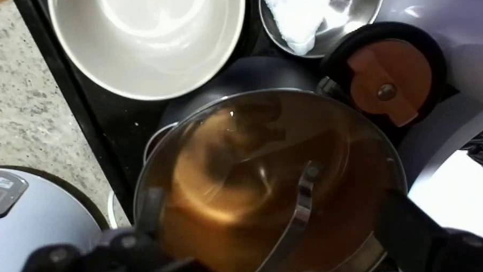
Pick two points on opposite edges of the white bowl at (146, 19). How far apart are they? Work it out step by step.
Real span: about 14.9 cm
Edge pixels: (55, 32), (239, 32)
Apparent span = 239 - 55 = 184 px
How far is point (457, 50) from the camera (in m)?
0.274
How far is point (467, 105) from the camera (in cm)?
33.5
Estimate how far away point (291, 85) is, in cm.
29.6
